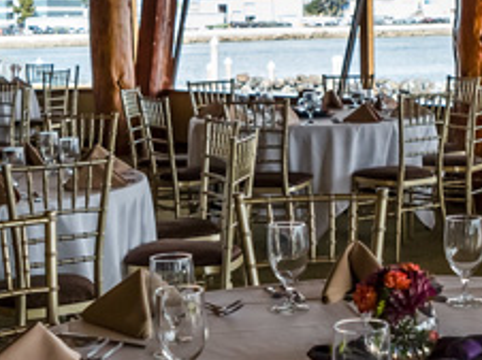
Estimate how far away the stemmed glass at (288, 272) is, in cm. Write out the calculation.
Opposite edges: (287, 220), (287, 314)
True size ≈ 20.7 cm
Size in pixels = 314 - 220 = 94 px
Focal length ≈ 1160 px
Distance = focal length · true size / size in pixels = 1160 · 20.7 / 94 = 255.4 cm
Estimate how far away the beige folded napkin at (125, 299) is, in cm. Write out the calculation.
Opposite edges: (80, 315), (151, 315)
True size ≈ 15.4 cm
Size in pixels = 151 - 80 = 71 px
Distance = focal length · true size / size in pixels = 1160 · 15.4 / 71 = 251.6 cm
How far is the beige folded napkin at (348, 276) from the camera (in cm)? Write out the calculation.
Opposite edges: (320, 300), (374, 253)
True size ≈ 16.6 cm
Size in pixels = √((374 - 320)² + (300 - 253)²) = 72 px
Distance = focal length · true size / size in pixels = 1160 · 16.6 / 72 = 267.4 cm
